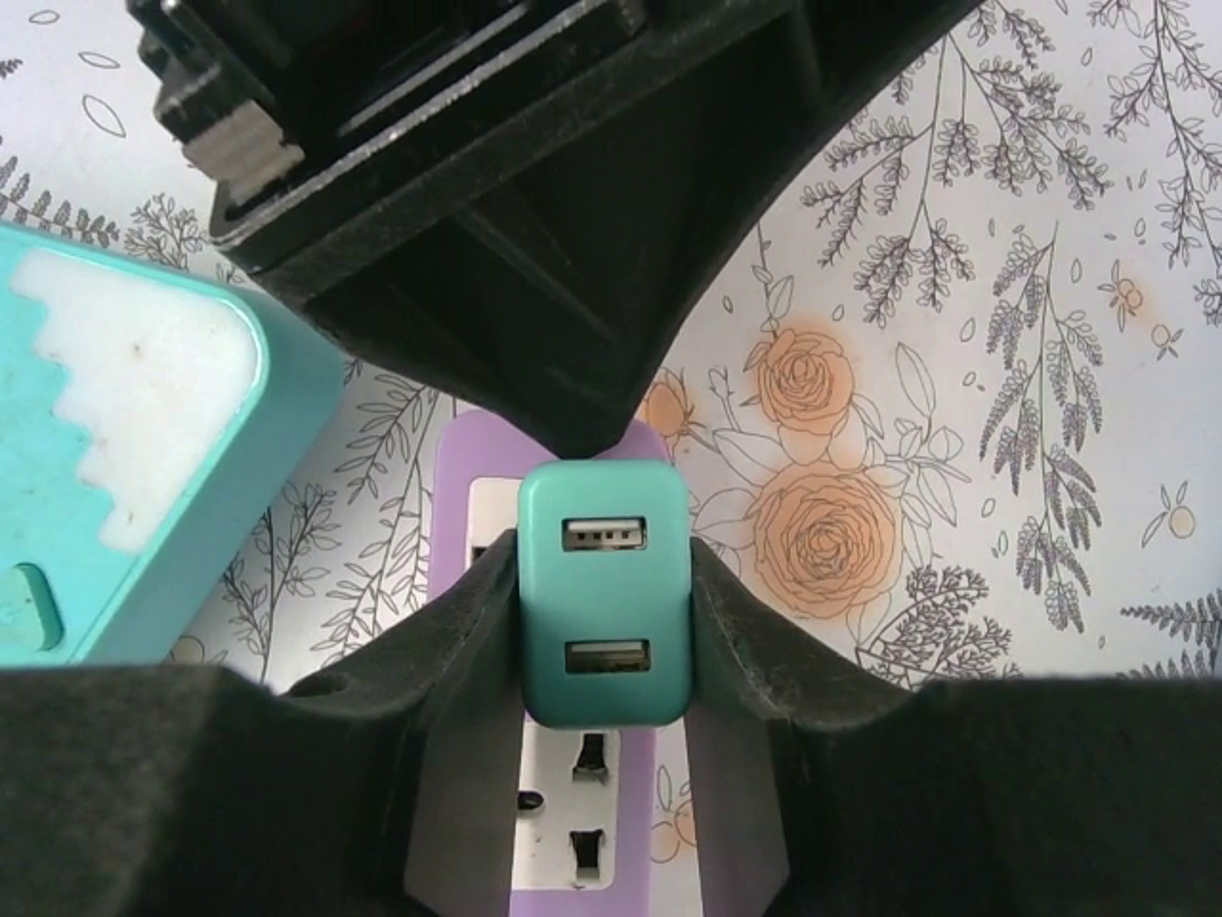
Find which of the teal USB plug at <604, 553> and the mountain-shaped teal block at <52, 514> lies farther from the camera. The mountain-shaped teal block.
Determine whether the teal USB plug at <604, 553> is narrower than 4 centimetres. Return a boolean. True
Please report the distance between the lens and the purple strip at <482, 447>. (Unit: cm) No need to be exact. 15 centimetres.
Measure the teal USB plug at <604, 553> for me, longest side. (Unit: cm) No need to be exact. 4 centimetres.
